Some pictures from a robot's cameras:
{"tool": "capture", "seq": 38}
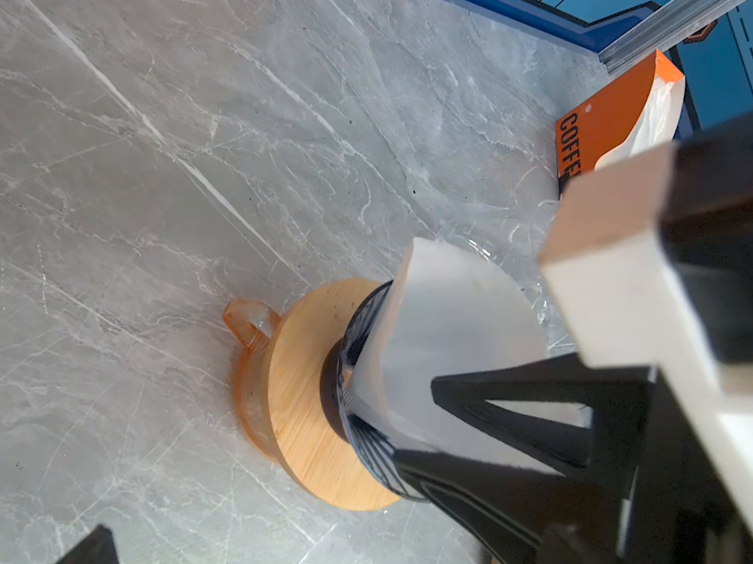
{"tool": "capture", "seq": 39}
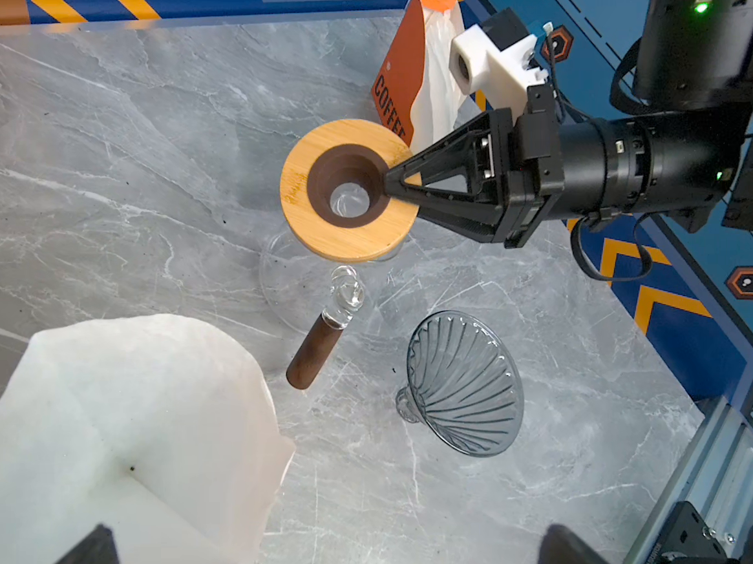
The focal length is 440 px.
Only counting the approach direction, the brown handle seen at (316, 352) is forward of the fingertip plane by 20.5 cm.
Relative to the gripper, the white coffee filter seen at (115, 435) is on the left.
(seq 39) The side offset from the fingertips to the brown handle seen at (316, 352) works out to 0.7 cm to the left.
